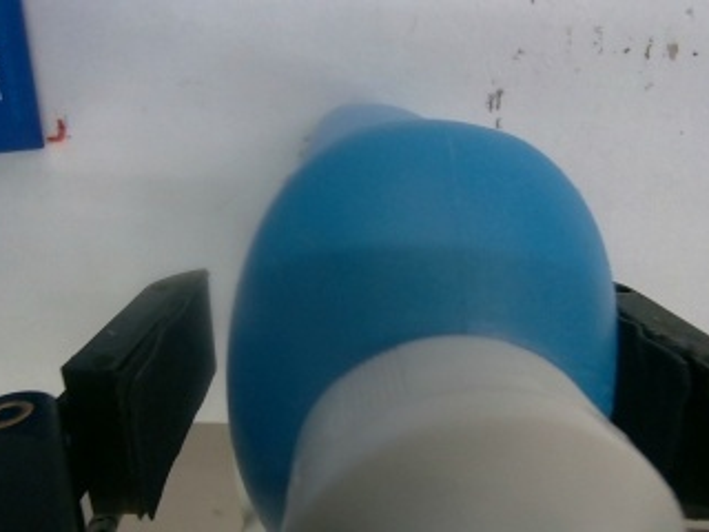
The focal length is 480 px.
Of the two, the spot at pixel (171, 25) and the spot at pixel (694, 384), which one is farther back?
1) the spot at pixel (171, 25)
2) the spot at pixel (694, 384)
1)

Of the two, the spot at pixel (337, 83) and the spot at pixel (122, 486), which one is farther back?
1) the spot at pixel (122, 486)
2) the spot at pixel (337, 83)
2)

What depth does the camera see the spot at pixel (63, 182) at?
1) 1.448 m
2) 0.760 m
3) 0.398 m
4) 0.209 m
4)

